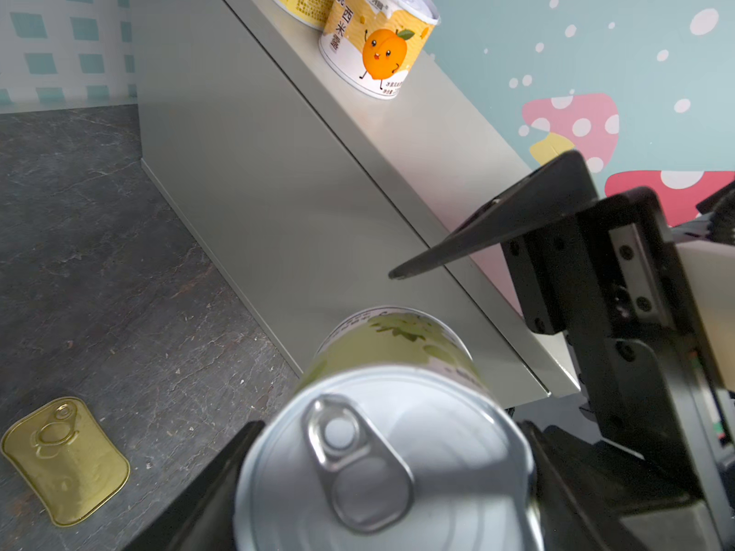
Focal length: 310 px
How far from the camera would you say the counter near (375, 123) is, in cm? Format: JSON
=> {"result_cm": 23.1}
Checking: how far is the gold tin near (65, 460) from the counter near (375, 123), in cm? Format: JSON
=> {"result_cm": 38.5}
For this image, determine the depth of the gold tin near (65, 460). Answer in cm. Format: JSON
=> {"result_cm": 27.6}
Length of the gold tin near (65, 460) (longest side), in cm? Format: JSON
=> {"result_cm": 10.1}
